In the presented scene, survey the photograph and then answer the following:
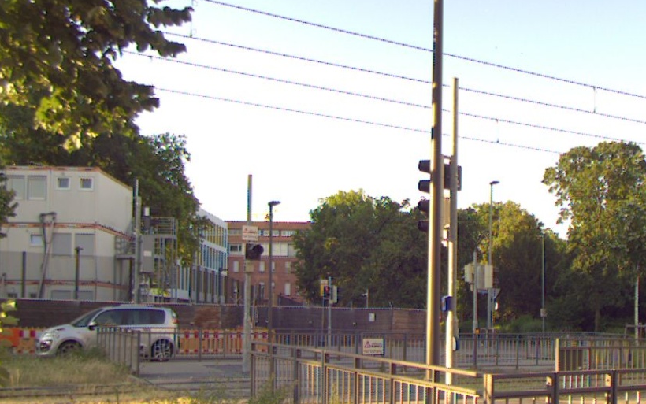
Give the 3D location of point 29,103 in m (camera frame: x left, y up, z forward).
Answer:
(2.25, 0.70, 6.30)

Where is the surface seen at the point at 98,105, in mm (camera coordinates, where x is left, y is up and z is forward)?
(1734, 698, 6322)

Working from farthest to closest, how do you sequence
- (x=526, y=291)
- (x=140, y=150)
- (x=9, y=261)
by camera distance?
(x=526, y=291), (x=140, y=150), (x=9, y=261)

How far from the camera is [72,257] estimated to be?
4055 cm

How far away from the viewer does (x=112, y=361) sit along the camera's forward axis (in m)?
17.4

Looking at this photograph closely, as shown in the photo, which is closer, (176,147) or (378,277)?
(378,277)

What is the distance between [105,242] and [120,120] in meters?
37.3

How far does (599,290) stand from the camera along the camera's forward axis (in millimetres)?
57893

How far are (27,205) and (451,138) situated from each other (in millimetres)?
34317

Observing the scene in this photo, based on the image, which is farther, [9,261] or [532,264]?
[532,264]

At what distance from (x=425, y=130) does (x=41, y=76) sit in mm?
3054

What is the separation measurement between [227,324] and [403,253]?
14.0m

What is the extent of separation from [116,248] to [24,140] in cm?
1099

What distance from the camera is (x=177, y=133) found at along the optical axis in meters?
67.9

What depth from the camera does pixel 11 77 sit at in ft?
21.1

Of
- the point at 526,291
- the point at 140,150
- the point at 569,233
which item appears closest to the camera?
the point at 569,233

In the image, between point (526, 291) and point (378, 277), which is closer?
point (378, 277)

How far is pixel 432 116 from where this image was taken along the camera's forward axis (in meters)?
6.84

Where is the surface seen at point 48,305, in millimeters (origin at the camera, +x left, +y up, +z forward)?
(11598, -4291, 33607)

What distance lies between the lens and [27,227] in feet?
134

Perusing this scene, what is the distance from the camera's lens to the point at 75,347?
19656 millimetres

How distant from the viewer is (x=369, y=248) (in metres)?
58.6

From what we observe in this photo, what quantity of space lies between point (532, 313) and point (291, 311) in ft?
104
